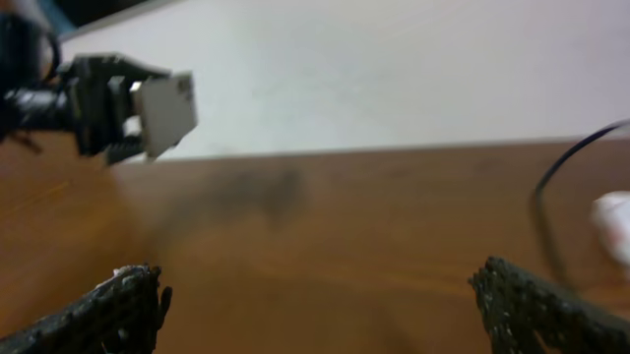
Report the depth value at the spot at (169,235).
I'd estimate 512 millimeters.
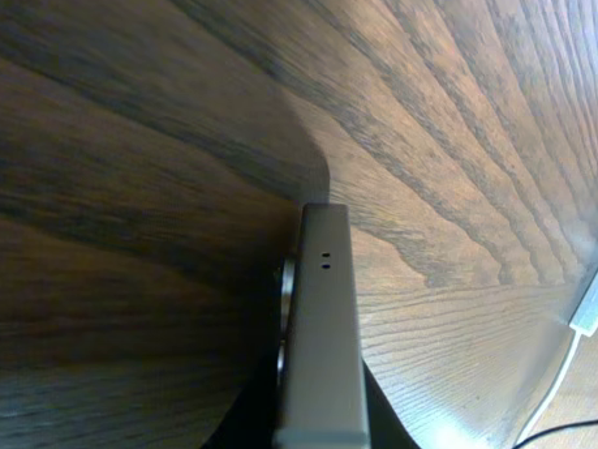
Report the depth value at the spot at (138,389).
I'd estimate 72 millimeters.
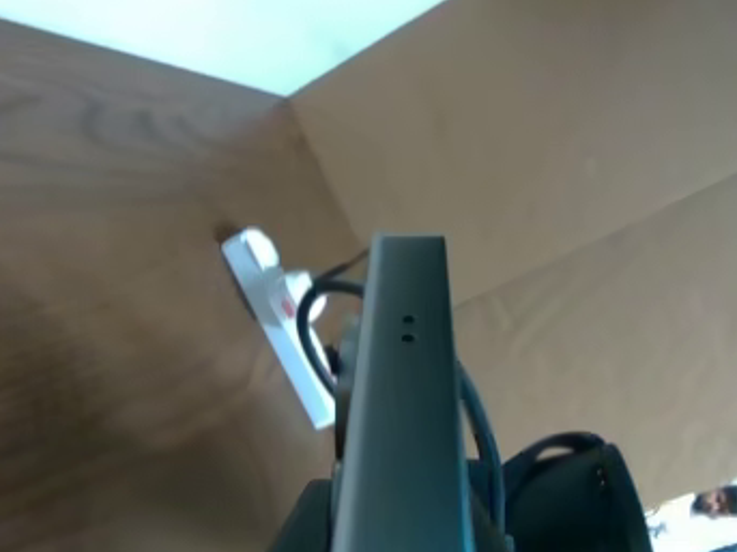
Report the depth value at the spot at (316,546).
I'd estimate 74 millimeters.
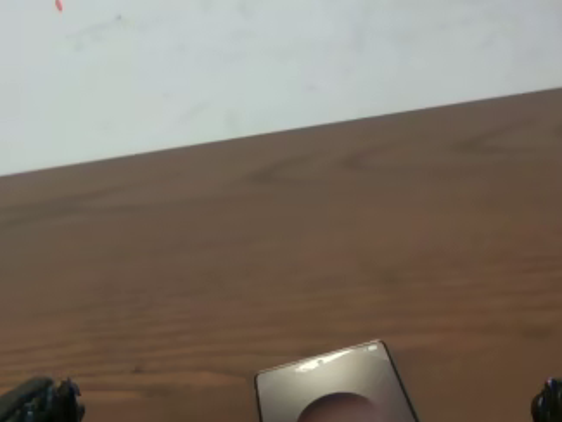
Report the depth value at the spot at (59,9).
I'd estimate 554 millimeters.
